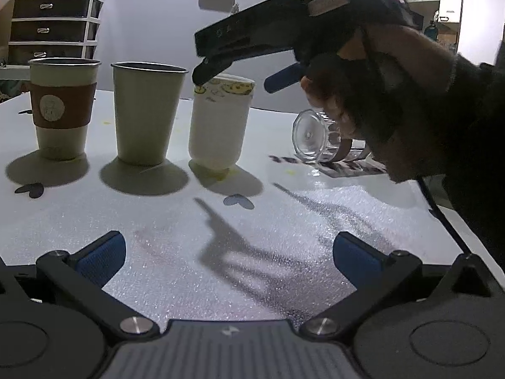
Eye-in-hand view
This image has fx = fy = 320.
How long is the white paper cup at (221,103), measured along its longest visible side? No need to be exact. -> About 11 centimetres.
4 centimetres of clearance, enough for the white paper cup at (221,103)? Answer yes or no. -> no
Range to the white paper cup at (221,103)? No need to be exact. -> The white paper cup at (221,103) sits about 32 centimetres away.
